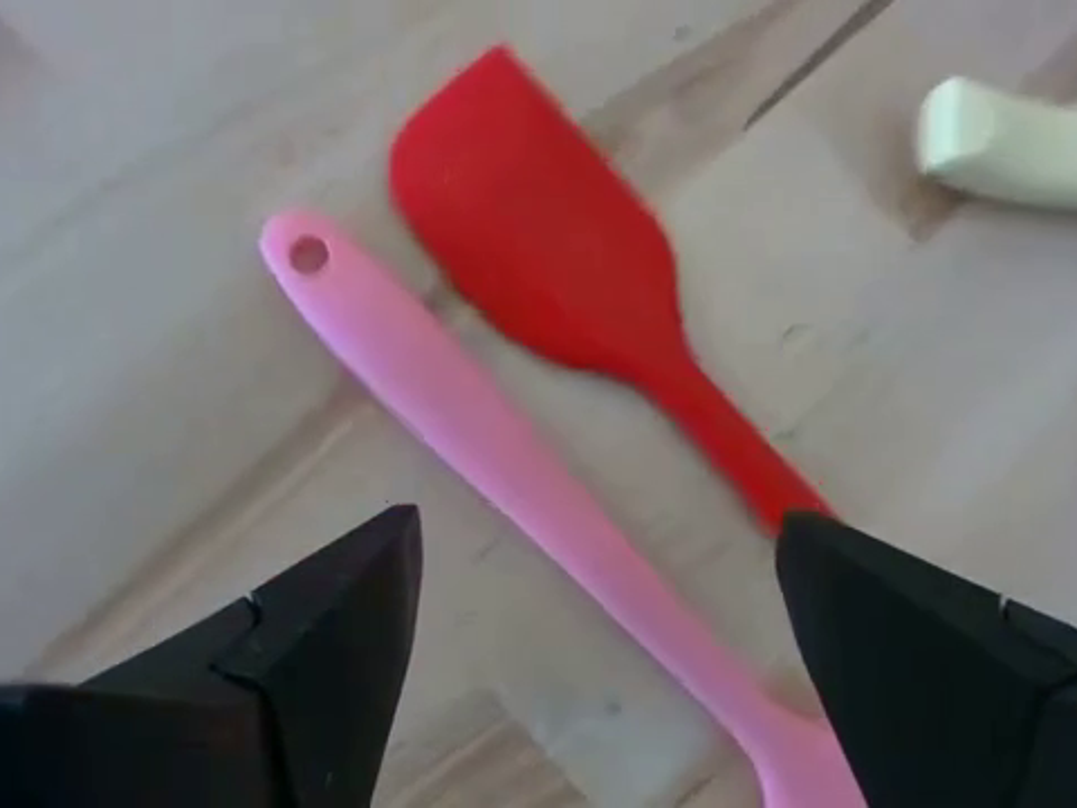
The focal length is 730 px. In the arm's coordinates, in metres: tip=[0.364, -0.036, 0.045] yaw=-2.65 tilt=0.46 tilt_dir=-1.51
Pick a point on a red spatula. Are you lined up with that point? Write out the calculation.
Red spatula: at (566, 283)
Where the gripper would land: (556, 521)
Offset right in the image ≈ 0.000 m
Offset up in the image ≈ 0.045 m
Image right, in the arm's axes = (cos(yaw), sin(yaw)) = (cos(-2.65), sin(-2.65)) = (-0.882, -0.472)
Image up, in the arm's axes = (-sin(yaw), cos(yaw)) = (0.472, -0.882)
Move = offset right * image right + offset up * image up = 0.000 * (-0.882, -0.472) + 0.045 * (0.472, -0.882) = (0.021, -0.040) m
New position = tip + move = (0.364, -0.036) + (0.021, -0.040) = (0.385, -0.076) m
Distance to move = sqrt(0.021^2 + (-0.040)^2) = 0.045 m
Lined up (within 0.02 m)? 0.045 >= 0.02, so no
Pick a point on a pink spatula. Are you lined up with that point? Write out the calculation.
Pink spatula: at (485, 450)
Where the gripper would land: (556, 521)
Offset right in the image ≈ -0.014 m
Offset up in the image ≈ 0.013 m
Image right, in the arm's axes = (cos(yaw), sin(yaw)) = (cos(-2.65), sin(-2.65)) = (-0.882, -0.472)
Image up, in the arm's axes = (-sin(yaw), cos(yaw)) = (0.472, -0.882)
Move = offset right * image right + offset up * image up = -0.014 * (-0.882, -0.472) + 0.013 * (0.472, -0.882) = (0.018, -0.005) m
New position = tip + move = (0.364, -0.036) + (0.018, -0.005) = (0.382, -0.041) m
Distance to move = sqrt(0.018^2 + (-0.005)^2) = 0.019 m
Lined up (within 0.02 m)? 0.019 < 0.02, so yes
